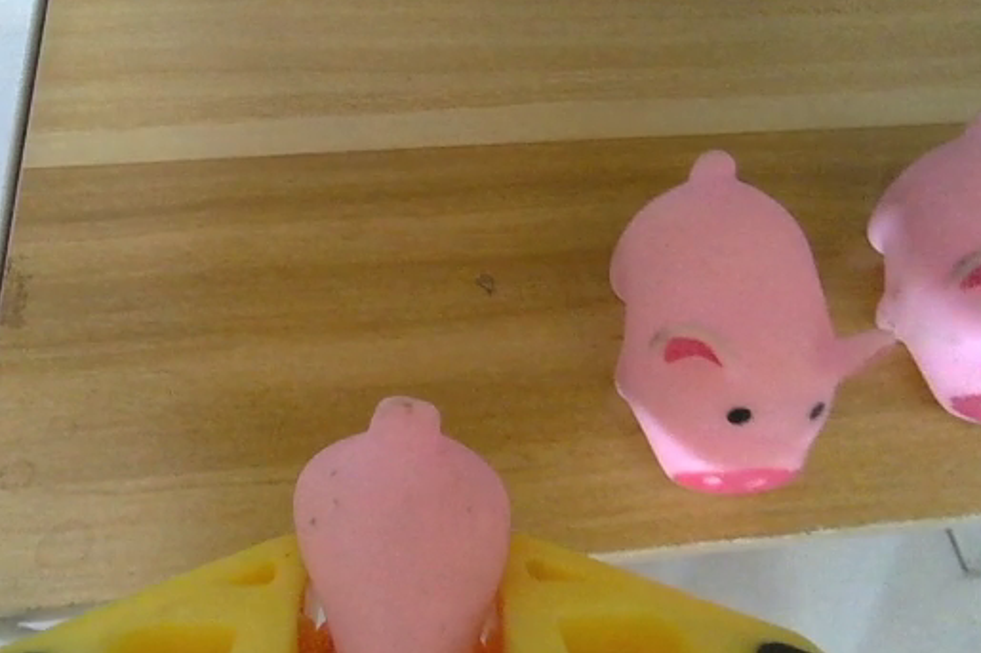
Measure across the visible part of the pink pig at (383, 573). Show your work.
Actual span ≈ 2.0 cm
Endpoints: (306, 573), (503, 575)
Span in the image = √((503 - 306)² + (575 - 573)²) = 197 px
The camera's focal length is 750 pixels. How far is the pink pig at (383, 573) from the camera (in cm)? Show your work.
Distance from the camera = focal length · actual span / span in the image = 750 · 2.0 / 197 = 7.6 cm
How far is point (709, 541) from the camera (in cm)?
11.3
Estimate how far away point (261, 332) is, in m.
0.13
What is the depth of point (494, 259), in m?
0.14
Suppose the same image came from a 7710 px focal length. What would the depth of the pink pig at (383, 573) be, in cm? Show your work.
Distance from the camera = focal length · actual span / span in the image = 7710 · 2.0 / 197 = 78.3 cm
